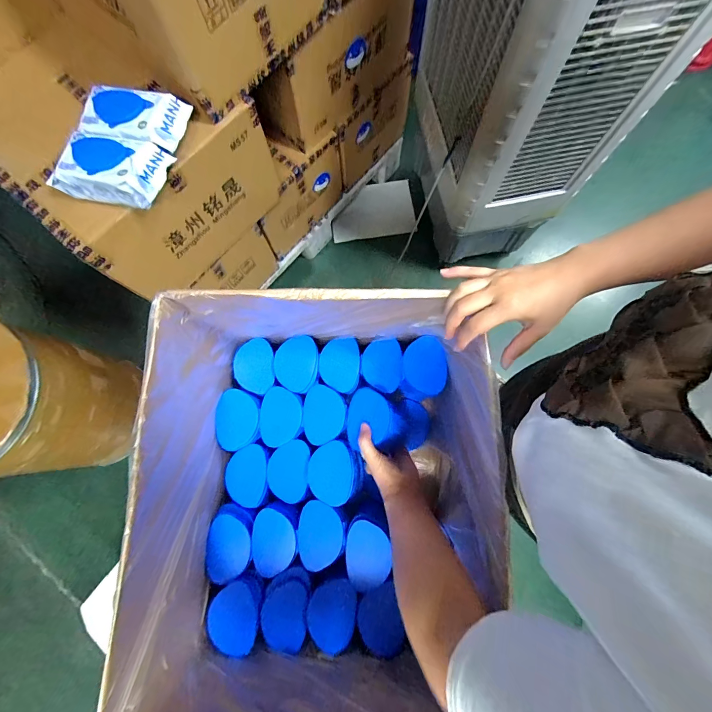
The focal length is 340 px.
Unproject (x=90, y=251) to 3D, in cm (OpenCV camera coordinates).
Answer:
(-51.6, -20.4, 66.0)

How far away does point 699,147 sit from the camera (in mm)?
1492

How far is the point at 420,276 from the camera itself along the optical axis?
4.895ft

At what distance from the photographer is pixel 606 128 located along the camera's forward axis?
79.3 cm

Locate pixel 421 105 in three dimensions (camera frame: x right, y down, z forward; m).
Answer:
(0.219, -0.838, 1.141)

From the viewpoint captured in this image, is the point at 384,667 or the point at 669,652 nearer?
the point at 669,652

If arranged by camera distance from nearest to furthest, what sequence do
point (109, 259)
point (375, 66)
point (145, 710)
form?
point (145, 710) → point (109, 259) → point (375, 66)

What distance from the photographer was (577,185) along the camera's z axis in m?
0.958

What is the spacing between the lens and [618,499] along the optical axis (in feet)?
0.609

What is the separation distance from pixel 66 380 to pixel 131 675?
2.980 feet

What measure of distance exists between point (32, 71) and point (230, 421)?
940 millimetres

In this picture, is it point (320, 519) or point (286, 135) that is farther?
point (286, 135)

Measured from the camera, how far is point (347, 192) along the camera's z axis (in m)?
1.328

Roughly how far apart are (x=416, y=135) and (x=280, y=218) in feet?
2.245

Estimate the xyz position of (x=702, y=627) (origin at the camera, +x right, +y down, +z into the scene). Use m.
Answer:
(0.136, 0.107, 0.134)

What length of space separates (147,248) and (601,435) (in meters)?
0.873

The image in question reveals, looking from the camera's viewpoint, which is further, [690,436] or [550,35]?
[550,35]

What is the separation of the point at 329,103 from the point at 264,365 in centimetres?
87.1

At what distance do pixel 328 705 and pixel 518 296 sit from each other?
508 millimetres

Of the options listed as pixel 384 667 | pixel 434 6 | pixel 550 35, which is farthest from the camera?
pixel 434 6

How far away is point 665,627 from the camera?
0.469ft

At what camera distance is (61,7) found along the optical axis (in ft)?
2.348

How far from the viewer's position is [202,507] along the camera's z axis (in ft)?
1.662
